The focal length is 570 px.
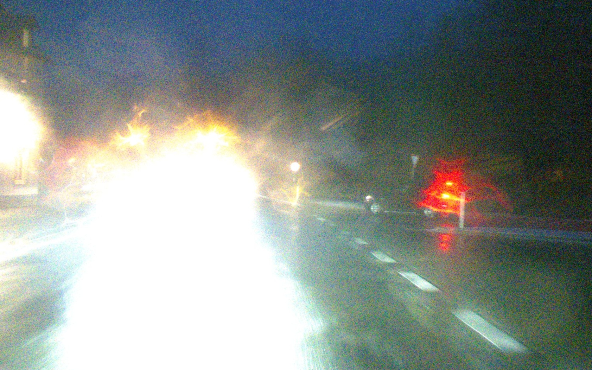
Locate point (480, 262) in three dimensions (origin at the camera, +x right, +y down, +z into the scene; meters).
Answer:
(3.69, 1.49, 11.34)

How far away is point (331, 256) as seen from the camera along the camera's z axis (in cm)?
1190

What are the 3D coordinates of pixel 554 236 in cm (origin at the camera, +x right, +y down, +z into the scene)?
(786, 149, 1718)

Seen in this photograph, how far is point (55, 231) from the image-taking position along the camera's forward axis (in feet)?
57.0

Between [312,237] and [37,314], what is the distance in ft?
127

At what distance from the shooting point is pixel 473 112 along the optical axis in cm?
3320

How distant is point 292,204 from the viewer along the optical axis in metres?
45.0

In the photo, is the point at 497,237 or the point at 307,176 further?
the point at 307,176

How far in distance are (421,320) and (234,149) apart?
216 ft

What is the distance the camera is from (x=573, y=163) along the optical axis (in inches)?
1222

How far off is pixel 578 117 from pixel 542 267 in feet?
76.4

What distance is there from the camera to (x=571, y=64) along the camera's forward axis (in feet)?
91.8

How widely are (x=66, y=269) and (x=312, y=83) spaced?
42506 millimetres

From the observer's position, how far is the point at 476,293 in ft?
25.9

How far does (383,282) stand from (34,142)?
113 feet

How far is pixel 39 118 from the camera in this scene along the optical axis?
38.1 metres

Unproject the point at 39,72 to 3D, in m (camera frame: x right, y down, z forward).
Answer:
(-17.05, -7.13, 38.07)

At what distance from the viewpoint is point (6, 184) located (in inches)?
1392

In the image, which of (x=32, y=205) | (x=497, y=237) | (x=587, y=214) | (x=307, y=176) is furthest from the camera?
(x=307, y=176)

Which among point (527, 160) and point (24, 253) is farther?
point (527, 160)

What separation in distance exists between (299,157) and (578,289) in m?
36.9

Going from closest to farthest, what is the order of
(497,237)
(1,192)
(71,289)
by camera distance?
(71,289), (497,237), (1,192)

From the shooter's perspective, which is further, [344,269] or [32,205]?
[32,205]
